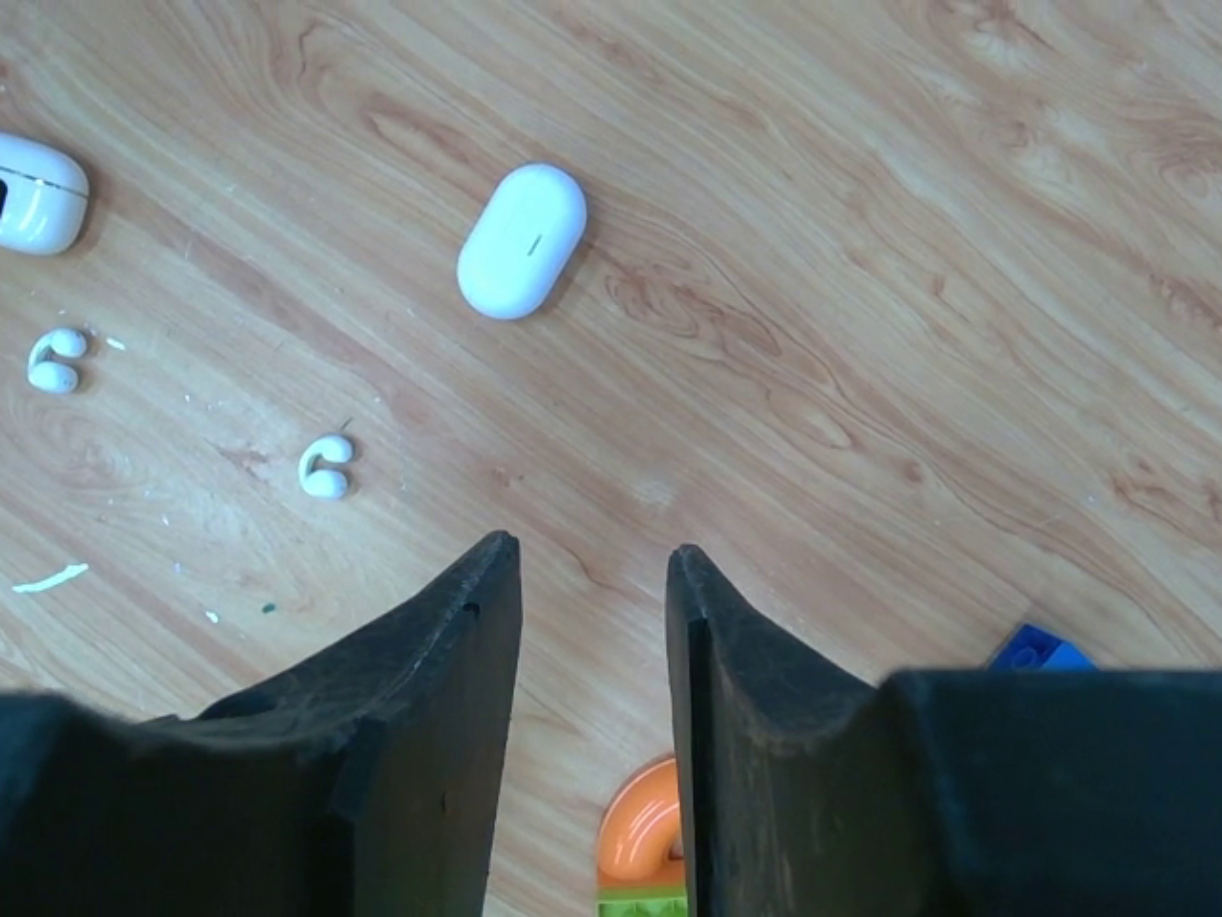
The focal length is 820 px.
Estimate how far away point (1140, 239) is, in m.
0.37
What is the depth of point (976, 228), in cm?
36.4
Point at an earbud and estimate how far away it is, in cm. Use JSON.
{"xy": [56, 377], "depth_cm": 34.1}
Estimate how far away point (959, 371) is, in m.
0.36
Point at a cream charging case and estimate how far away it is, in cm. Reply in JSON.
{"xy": [10, 190], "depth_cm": 32.7}
